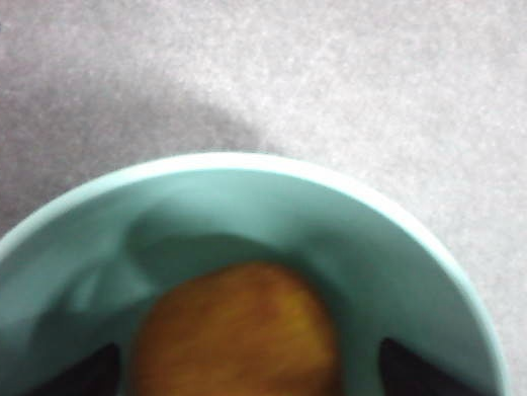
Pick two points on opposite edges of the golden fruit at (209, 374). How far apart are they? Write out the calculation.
True size: about 5.2 cm
Opposite edges: (128, 374), (340, 374)
Size in the image = 340 - 128 = 212 px
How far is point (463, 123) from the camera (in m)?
0.158
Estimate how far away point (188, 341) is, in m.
0.104
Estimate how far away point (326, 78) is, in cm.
14.9
